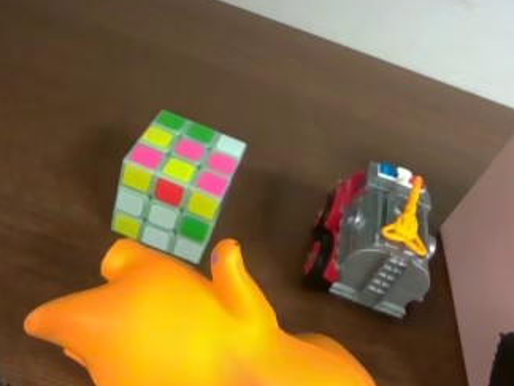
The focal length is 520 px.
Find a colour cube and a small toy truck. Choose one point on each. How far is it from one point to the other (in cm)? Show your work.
Colour cube: pixel (181, 162), depth ≈ 27.8 cm
Small toy truck: pixel (372, 242), depth ≈ 26.3 cm
Offset across the image ≈ 10.7 cm
Depth offset = 27.8 - 26.3 = 1.5 cm
Distance = √(offset across the image² + depth offset²) = √(10.7² + 1.5²) = 10.8 cm
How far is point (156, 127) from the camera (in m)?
0.29
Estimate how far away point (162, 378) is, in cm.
19.8
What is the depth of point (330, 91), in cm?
51.1
